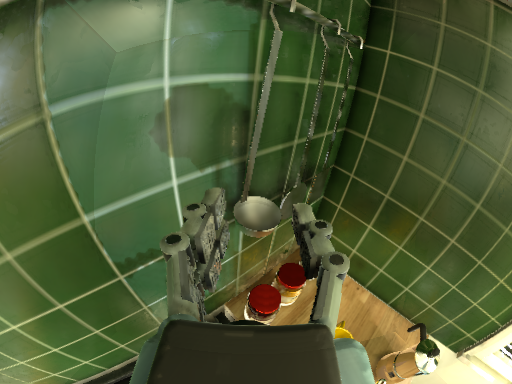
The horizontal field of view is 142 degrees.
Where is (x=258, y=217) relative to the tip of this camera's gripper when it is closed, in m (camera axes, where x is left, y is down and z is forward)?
(-0.002, 0.021, 0.183)

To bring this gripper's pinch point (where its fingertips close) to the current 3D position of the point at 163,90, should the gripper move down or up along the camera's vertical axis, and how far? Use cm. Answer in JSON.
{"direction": "up", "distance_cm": 11.1}

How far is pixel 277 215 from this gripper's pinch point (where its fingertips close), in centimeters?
16.9

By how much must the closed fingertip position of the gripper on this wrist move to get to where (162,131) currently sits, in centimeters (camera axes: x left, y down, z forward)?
(9.2, -7.8, 3.4)

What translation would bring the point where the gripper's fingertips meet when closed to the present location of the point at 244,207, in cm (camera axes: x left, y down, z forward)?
(2.1, 0.4, 17.9)

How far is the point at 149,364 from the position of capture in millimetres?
36

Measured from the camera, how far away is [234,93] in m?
0.212

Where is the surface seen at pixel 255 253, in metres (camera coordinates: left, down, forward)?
(0.001, 0.145, 0.473)

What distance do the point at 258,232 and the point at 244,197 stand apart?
62mm

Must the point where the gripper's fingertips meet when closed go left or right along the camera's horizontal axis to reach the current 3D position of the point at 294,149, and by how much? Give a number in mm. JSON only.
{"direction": "right", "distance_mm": 66}

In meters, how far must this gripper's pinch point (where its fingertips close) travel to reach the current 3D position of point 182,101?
0.133

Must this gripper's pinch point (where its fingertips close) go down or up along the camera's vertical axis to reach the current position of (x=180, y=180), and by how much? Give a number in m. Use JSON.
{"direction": "up", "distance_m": 0.033}

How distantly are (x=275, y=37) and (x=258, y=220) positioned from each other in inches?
10.09

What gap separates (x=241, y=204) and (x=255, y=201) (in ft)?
0.079

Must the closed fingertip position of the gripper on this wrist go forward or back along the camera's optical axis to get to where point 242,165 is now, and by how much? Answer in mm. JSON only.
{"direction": "forward", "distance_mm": 141}

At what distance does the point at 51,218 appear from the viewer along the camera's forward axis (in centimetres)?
12.5

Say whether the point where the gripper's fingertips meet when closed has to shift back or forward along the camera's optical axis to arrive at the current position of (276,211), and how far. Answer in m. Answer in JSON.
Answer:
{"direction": "forward", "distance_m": 0.169}

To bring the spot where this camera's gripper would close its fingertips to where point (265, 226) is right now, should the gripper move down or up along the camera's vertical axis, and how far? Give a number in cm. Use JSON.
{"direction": "down", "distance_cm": 3.3}

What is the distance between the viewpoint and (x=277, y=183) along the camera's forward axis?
1.238 ft

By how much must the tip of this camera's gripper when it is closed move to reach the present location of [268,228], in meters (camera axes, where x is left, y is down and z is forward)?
(-0.016, 0.035, 0.164)
